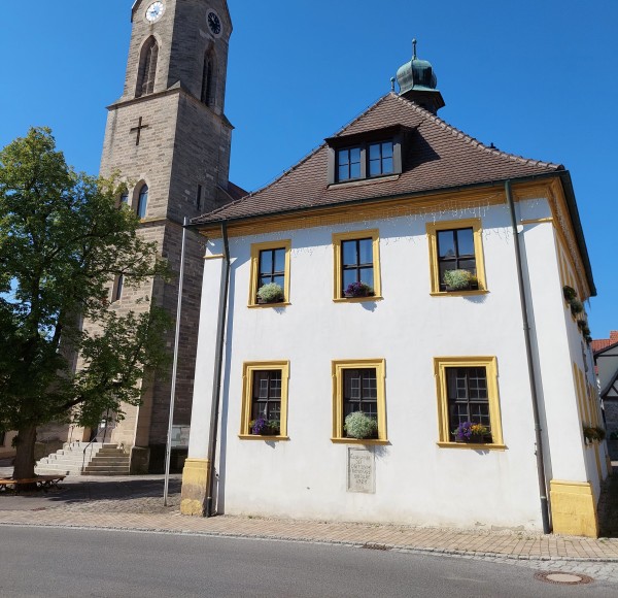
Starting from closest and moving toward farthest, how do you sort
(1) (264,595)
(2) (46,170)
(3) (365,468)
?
1. (1) (264,595)
2. (3) (365,468)
3. (2) (46,170)

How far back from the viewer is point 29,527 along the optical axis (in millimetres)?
10805

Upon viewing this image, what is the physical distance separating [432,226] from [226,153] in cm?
1976

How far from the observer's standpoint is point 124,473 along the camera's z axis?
20.9 m

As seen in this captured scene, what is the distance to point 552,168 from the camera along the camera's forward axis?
10961mm

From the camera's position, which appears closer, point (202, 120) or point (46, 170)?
point (46, 170)

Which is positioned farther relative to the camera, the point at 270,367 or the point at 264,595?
the point at 270,367

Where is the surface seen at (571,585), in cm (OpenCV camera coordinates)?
(325, 354, 658)

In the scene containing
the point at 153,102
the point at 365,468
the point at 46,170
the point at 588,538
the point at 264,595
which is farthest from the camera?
the point at 153,102

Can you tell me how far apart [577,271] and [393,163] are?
8.22 metres

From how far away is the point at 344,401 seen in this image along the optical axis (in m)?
11.8

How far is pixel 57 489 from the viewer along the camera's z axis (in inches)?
645

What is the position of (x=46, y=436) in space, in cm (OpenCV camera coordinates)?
(-1158, 607, 2345)

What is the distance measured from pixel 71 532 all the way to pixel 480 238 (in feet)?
33.3

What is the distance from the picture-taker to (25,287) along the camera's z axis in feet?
53.0

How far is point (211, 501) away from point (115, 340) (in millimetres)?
7340

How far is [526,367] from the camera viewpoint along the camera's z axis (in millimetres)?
10398

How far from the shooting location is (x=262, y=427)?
39.8ft

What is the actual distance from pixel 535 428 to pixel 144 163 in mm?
22153

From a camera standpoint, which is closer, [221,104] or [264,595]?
[264,595]

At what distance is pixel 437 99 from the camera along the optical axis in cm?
2086

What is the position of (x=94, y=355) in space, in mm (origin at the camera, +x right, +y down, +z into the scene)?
(-6850, 1791, 16938)

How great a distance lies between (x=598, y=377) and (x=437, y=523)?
2974cm
